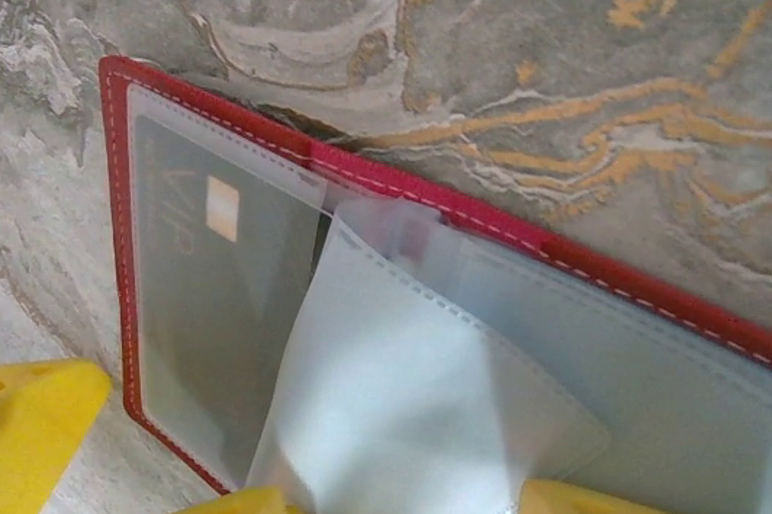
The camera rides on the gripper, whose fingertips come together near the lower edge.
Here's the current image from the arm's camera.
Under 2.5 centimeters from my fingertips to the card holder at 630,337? No
